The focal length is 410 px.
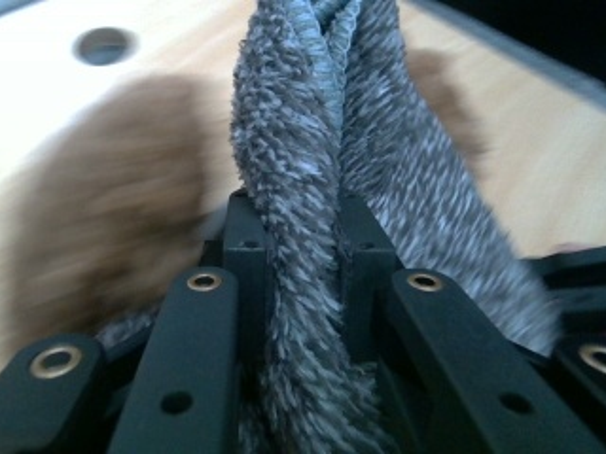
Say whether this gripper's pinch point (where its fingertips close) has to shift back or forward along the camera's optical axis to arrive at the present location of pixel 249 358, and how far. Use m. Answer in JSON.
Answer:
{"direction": "back", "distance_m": 0.021}

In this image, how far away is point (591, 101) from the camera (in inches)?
13.97

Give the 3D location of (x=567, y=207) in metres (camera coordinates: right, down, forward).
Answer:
(0.177, -0.013, 0.293)

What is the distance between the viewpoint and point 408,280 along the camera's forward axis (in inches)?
3.10

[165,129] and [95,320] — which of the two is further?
[165,129]

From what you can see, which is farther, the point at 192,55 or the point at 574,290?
the point at 192,55

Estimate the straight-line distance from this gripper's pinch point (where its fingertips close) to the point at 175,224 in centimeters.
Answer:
15.9

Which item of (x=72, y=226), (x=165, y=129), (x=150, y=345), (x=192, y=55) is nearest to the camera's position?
(x=150, y=345)

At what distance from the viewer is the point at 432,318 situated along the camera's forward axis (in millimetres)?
69

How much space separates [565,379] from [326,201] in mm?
54

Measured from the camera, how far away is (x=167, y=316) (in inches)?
2.57

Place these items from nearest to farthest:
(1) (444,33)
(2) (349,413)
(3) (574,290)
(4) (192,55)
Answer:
(2) (349,413), (3) (574,290), (4) (192,55), (1) (444,33)

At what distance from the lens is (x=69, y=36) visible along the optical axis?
322mm

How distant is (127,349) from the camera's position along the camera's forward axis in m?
0.07

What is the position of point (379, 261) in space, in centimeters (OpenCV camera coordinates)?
(1.5, 0.7, 8.6)

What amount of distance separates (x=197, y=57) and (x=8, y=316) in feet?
0.77

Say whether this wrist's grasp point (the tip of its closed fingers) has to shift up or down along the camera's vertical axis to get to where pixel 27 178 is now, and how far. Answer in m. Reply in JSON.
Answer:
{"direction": "up", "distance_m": 0.027}

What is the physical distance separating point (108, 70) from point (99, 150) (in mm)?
82

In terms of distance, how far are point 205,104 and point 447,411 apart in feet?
0.94

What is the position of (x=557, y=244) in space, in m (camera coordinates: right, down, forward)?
(0.161, 0.011, 0.276)

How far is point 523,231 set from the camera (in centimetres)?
27.8

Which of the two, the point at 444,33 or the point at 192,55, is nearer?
the point at 192,55

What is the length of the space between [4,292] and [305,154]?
0.21 meters

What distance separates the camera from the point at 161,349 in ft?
0.19

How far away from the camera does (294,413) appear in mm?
80

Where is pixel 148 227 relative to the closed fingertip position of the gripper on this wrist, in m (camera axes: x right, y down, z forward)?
(-0.089, 0.005, 0.136)

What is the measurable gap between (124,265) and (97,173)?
7.1 centimetres
